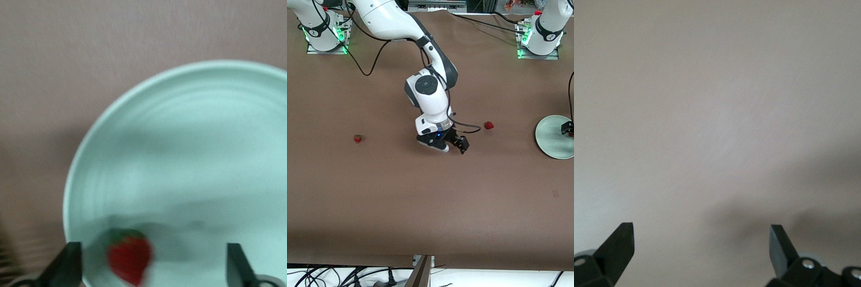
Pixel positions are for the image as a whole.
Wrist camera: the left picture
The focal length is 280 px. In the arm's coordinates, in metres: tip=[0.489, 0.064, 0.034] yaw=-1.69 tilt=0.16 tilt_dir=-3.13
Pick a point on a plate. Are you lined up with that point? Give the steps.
Plate: pixel (242, 150)
Where the gripper would land: (156, 221)
Offset right in the image ≈ 0.060 m
Offset up in the image ≈ 0.049 m
Image right, in the arm's axes = (cos(yaw), sin(yaw)) = (cos(-1.69), sin(-1.69)) = (-0.119, -0.993)
Image up, in the arm's axes = (-sin(yaw), cos(yaw)) = (0.993, -0.119)
Move = offset right * image right + offset up * image up = 0.060 * (-0.119, -0.993) + 0.049 * (0.993, -0.119) = (0.042, -0.065) m
Goal = tip + move = (0.489, 0.064) + (0.042, -0.065) = (0.531, -0.001) m
Distance to move = sqrt(0.042^2 + (-0.065)^2) = 0.077 m
Lined up (within 0.02 m)? 0.077 >= 0.02, so no
